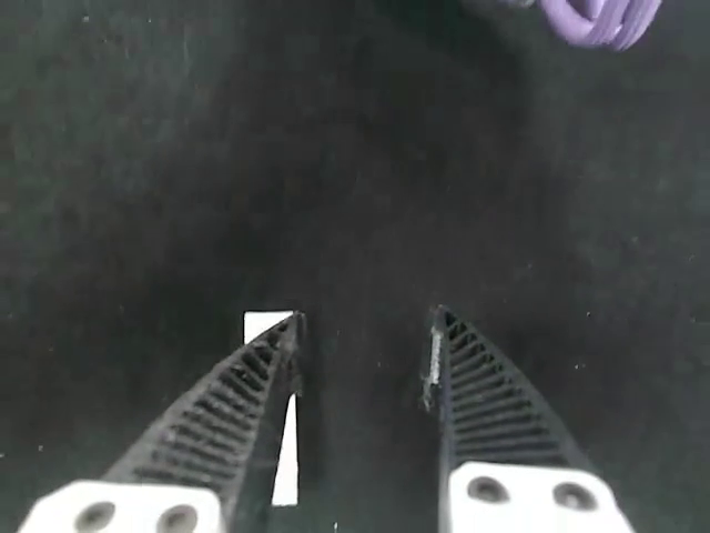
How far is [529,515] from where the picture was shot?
7.3cm

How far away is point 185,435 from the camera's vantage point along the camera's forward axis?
92 millimetres

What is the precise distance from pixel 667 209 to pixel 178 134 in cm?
19.4

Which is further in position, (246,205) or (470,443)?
(246,205)

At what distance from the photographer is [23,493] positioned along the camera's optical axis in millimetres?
158

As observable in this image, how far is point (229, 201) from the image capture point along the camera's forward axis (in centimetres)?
18.1

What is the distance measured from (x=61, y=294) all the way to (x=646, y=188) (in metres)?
0.224

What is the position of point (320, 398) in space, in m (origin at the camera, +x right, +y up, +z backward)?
(-0.010, -0.047, -0.176)

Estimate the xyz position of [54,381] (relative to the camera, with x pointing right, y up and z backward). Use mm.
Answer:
(-95, -38, -164)

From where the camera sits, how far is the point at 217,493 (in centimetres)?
8.2

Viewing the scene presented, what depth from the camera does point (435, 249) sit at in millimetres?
190

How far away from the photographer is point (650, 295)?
0.651 feet

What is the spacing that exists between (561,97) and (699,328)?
10.7cm

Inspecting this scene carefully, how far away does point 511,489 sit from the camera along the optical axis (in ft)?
0.252

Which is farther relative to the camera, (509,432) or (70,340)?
(70,340)

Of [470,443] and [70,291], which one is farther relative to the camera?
[70,291]

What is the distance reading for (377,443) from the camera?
176 mm

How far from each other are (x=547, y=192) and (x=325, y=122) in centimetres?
9.1

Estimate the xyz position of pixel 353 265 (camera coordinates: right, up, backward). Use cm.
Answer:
(0.2, -0.1, -18.5)

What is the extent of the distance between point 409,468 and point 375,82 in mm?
144

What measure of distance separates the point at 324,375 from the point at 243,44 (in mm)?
127
